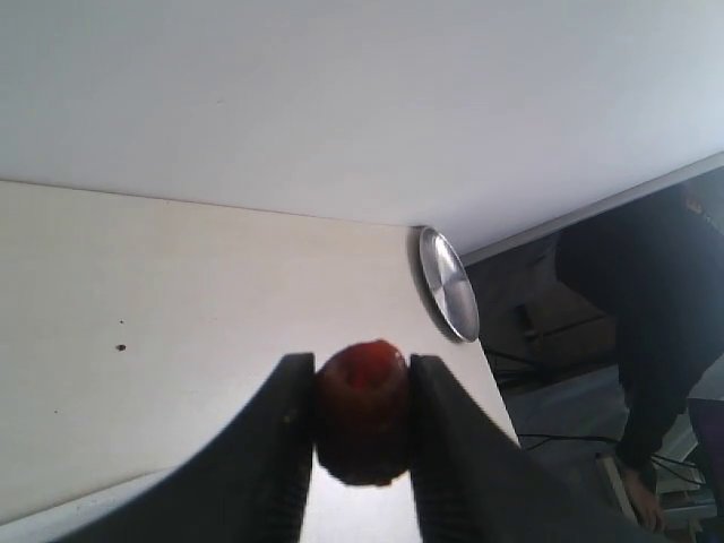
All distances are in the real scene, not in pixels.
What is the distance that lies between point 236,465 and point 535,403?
2.42 meters

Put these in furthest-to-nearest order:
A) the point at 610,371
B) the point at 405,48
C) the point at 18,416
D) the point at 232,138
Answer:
the point at 610,371, the point at 232,138, the point at 405,48, the point at 18,416

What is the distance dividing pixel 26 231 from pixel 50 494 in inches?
5.90

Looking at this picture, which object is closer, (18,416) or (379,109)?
(18,416)

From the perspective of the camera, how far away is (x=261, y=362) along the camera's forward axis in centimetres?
46.9

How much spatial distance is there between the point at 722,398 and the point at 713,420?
12.2 centimetres

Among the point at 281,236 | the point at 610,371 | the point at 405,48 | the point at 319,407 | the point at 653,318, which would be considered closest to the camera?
the point at 319,407

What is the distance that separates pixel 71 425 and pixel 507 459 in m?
0.30

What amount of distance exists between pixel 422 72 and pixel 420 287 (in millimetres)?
490

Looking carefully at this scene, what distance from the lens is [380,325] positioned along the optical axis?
68.1 centimetres

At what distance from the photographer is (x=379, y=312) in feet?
2.27

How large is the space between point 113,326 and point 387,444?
0.30 metres

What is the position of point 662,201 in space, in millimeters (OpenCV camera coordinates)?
(834, -121, 1552)

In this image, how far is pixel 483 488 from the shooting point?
0.07 m

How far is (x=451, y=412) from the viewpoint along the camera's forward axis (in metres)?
0.09

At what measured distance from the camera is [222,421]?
0.41 m

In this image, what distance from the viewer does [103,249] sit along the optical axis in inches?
14.87

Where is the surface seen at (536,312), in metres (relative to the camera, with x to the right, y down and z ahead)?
(1.079, 0.410, 3.417)

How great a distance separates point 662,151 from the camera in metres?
1.05

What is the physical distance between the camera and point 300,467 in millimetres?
99

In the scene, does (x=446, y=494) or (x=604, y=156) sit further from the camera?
(x=604, y=156)

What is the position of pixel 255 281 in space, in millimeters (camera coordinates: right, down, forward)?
(-95, 32, 503)

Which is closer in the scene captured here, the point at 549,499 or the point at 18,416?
the point at 549,499
